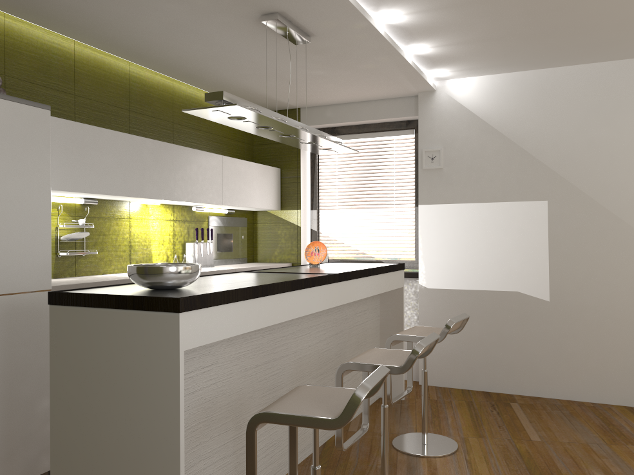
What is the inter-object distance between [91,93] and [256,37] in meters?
1.26

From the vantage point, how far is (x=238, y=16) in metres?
3.40

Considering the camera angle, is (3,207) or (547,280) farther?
(547,280)

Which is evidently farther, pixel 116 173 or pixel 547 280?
pixel 547 280

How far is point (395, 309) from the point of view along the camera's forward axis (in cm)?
474

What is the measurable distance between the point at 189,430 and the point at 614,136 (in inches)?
156

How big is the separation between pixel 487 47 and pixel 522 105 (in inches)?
32.1

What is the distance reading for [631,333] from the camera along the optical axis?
4.50 metres

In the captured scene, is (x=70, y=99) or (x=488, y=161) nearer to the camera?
(x=70, y=99)

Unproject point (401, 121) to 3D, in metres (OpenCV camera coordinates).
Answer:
(0.82, -1.12, 5.55)

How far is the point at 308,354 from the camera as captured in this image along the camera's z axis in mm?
3530

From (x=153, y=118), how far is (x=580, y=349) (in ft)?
13.0

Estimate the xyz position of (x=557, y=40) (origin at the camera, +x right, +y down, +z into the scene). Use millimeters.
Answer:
(1722, -1408, 4086)

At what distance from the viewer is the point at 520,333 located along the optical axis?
485cm

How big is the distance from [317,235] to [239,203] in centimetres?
107

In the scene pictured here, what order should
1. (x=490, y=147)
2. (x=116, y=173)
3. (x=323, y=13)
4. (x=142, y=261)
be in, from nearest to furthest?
(x=323, y=13), (x=116, y=173), (x=142, y=261), (x=490, y=147)

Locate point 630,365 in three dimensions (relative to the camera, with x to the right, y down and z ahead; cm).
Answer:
(248, 101, 450)

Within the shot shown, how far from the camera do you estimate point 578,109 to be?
466 cm

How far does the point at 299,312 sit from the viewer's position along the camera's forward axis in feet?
9.69

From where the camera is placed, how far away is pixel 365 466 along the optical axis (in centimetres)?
336

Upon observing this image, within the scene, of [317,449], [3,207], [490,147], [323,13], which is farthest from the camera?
[490,147]

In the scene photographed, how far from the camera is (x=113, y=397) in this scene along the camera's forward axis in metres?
2.19

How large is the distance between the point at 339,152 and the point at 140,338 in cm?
250
